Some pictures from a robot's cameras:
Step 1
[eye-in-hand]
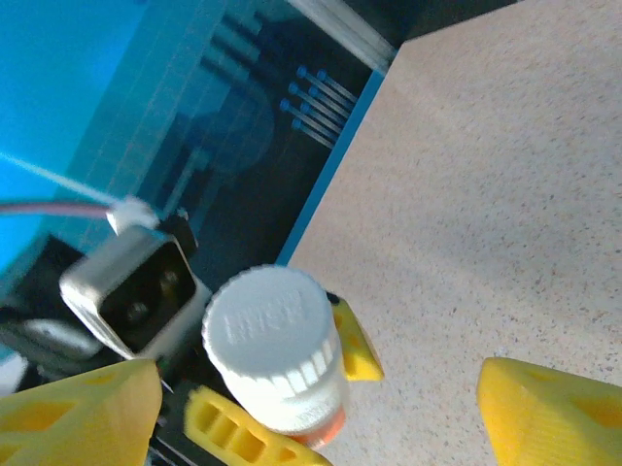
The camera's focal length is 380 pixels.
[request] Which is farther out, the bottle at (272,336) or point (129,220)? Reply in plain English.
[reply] Point (129,220) is more distant.
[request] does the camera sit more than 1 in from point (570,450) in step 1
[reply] Yes
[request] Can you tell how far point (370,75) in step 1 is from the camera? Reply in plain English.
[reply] Somewhere near 31.8 in.
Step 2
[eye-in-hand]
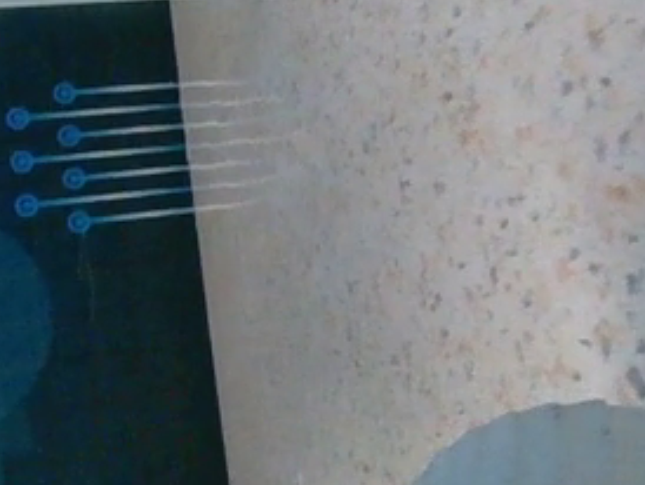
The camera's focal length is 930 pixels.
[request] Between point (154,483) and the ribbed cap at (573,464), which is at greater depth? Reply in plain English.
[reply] Point (154,483) is deeper.
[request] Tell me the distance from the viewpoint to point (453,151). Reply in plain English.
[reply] Roughly 6.6 in.
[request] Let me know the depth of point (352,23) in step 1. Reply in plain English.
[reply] Close to 28.9 in.
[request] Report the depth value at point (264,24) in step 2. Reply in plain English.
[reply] 13.5 in.
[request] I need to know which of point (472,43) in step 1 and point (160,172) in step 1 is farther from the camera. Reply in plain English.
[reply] Point (160,172) in step 1, I'd say.
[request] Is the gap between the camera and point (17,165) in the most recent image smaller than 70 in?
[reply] Yes
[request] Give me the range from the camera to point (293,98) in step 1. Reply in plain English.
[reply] 29.6 in or so.
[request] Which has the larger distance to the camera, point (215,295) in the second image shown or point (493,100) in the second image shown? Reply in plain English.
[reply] Probably point (215,295) in the second image shown.
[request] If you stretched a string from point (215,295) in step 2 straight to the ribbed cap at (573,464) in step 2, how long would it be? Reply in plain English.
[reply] approx 22.1 in
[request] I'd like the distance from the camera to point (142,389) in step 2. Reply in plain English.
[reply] About 30.4 in.
